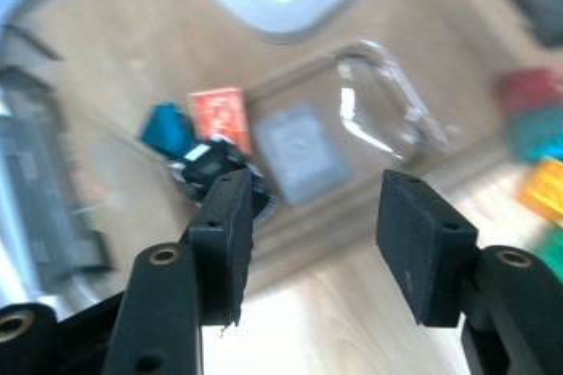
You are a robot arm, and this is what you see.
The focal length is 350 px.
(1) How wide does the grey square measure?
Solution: 2.0 inches
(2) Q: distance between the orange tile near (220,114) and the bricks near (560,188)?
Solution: 9.2 inches
